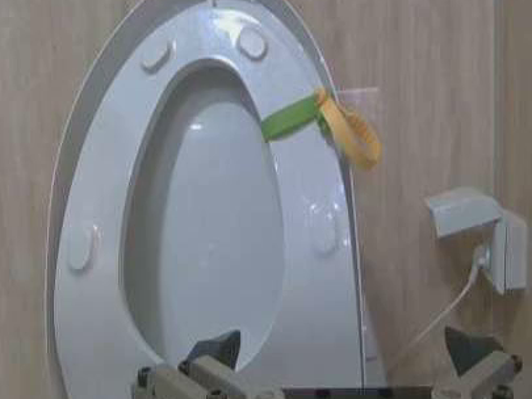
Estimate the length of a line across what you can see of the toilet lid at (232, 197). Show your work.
Physical size ≈ 36.6 cm
Opposite edges: (50, 211), (349, 189)
Apparent size = sqrt((349 - 50)^2 + (211 - 189)^2) = 300 px
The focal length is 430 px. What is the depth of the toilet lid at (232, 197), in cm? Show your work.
Distance = focal length * physical size / apparent size = 430 * 36.6 / 300 = 52.5 cm
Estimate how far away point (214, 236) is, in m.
0.551
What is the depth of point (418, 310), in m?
0.821
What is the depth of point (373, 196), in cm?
81.5
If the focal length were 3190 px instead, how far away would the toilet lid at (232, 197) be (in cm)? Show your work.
Distance = focal length * physical size / apparent size = 3190 * 36.6 / 300 = 389.2 cm
